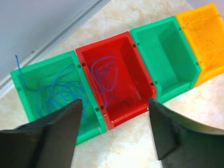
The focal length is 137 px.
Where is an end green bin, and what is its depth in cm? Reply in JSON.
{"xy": [21, 80], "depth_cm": 24.3}
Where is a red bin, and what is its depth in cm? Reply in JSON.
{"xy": [134, 77], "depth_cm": 33.1}
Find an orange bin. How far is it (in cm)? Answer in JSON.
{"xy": [206, 35], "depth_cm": 37.0}
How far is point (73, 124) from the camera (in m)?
0.126
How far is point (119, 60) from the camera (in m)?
0.355
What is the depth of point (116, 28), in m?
0.371
